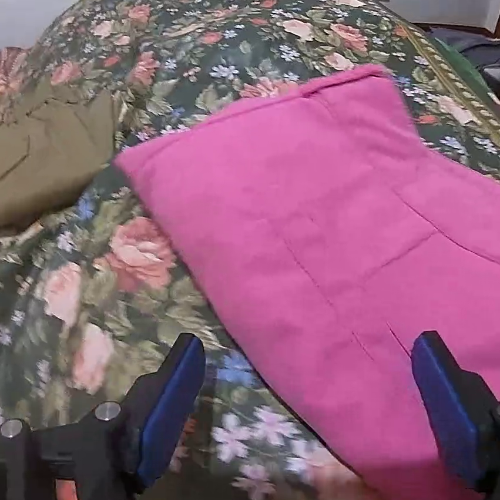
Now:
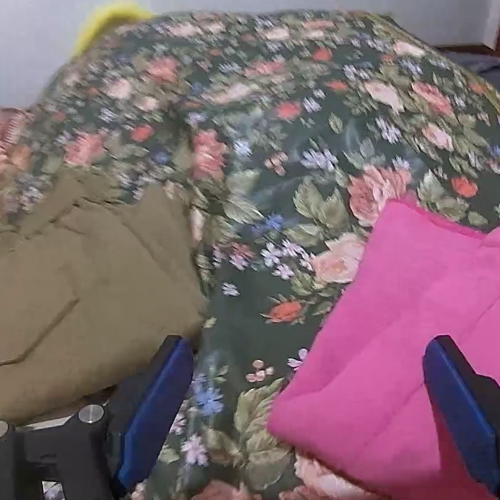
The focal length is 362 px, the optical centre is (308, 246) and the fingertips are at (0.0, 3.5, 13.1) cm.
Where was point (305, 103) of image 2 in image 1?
[226, 32]
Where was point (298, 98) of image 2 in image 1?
[222, 29]
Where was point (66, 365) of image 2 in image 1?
[11, 195]
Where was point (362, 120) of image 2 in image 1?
[268, 44]
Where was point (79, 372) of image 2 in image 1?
[19, 199]
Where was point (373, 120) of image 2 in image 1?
[277, 45]
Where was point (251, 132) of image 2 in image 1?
[179, 53]
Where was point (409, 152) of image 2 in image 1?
[302, 69]
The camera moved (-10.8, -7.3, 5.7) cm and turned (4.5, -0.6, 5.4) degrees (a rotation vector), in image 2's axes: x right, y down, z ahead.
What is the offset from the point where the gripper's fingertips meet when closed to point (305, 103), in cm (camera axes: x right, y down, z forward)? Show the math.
Same point in image 1: (226, 32)
Lens distortion: too large to triangulate
Depth by eye ≈ 31.4 cm
Right of the camera ≈ -0.3 cm
Down from the camera ≈ -13.1 cm
Offset = (right, down, depth) − fingertips = (-0.3, -13.1, 31.4) − (0.0, 3.5, 13.1) = (-0.3, -16.6, 18.3) cm
Between the fingers? no
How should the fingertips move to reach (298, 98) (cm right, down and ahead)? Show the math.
Same point in image 1: (222, 29)
Lens distortion: too large to triangulate
Depth by eye ≈ 31.8 cm
Right of the camera ≈ -0.9 cm
Down from the camera ≈ -13.8 cm
Offset = (right, down, depth) − fingertips = (-0.9, -13.8, 31.8) − (0.0, 3.5, 13.1) = (-0.9, -17.3, 18.7) cm
Between the fingers? no
